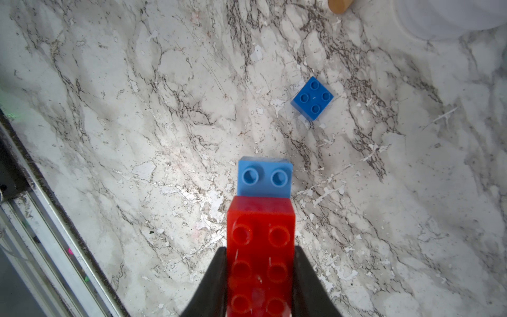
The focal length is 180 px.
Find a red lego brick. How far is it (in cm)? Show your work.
Pixel: (261, 218)
Edge pixels: (227, 256), (293, 257)
Span in the image = √((293 - 227)² + (257 - 256)²) = 66 px
True span ≈ 3.0 cm
Distance from the camera = focal length × true span / span in the image = 180 × 3.0 / 66 = 8.2 cm
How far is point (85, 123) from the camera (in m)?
0.217
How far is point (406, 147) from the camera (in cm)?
21.3
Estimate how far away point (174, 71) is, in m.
0.208
